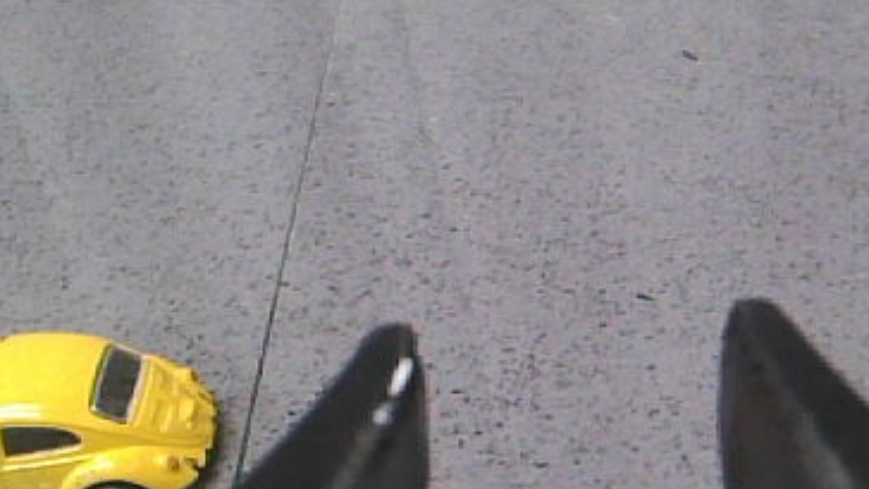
Prompt: Find the distance between the yellow beetle and the camera.
Response: 30.6 cm

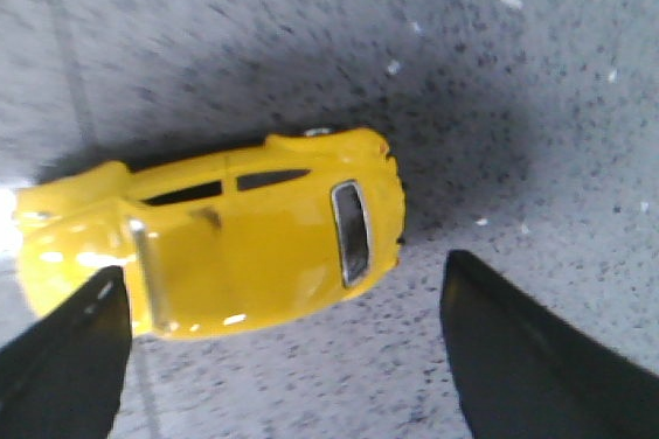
Prompt: Find the distance between the yellow beetle and the camera.
Response: 13.8 cm

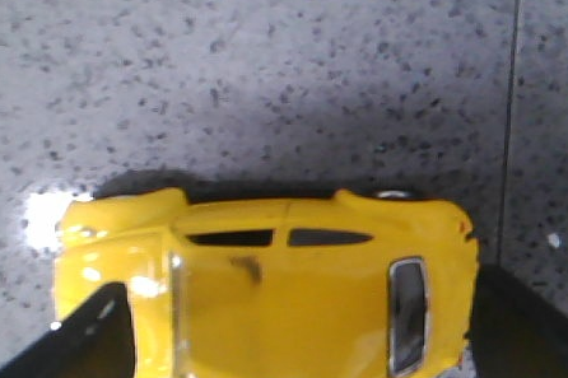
Prompt: Find the distance between the yellow beetle and the camera.
Response: 13.1 cm

